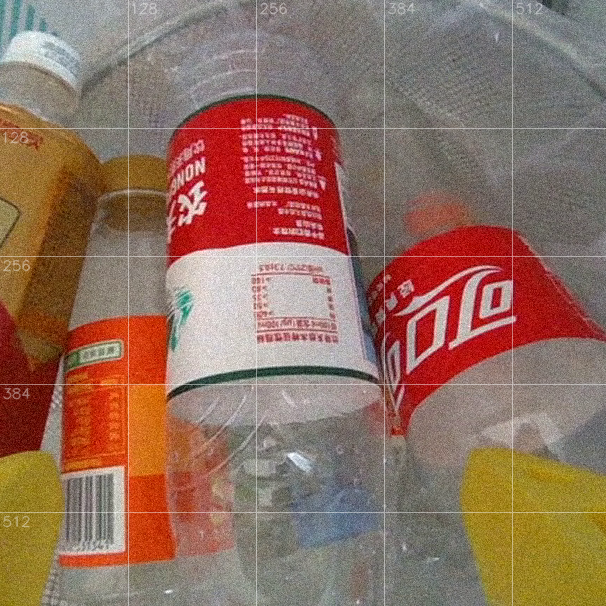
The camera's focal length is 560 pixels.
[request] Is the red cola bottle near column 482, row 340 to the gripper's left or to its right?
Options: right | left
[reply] right
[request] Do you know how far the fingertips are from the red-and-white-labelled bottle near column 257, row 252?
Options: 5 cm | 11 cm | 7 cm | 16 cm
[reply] 7 cm
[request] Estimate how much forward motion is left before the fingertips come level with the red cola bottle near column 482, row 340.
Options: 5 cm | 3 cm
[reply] 5 cm
